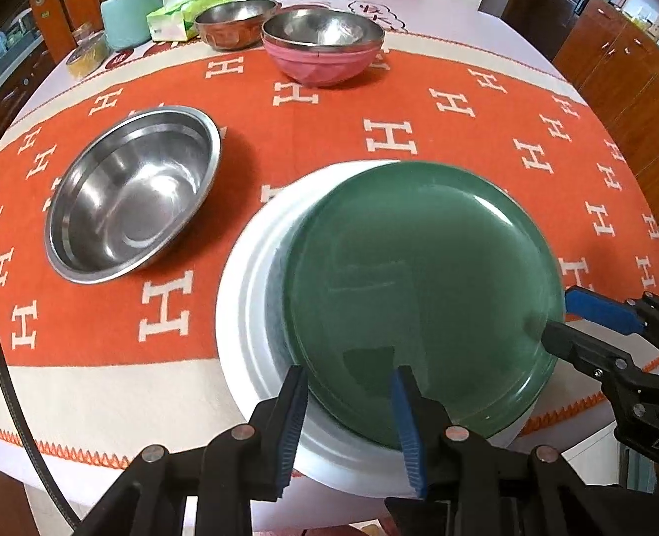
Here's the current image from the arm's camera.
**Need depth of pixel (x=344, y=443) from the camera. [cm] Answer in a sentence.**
Pixel (x=344, y=443) sits 14.6 centimeters from the camera.

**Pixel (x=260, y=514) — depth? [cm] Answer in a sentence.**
Pixel (x=260, y=514) lies at roughly 14.2 centimeters from the camera.

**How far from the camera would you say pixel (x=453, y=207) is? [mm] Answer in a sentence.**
The distance between the lens and pixel (x=453, y=207) is 188 millimeters.

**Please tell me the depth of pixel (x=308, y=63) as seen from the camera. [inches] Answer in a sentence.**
From the lens, pixel (x=308, y=63) is about 9.4 inches away.

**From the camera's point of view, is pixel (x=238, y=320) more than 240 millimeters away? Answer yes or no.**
No

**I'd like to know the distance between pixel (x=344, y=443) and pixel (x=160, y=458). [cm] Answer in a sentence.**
Pixel (x=160, y=458) lies at a distance from pixel (x=344, y=443) of about 11.0 centimeters.

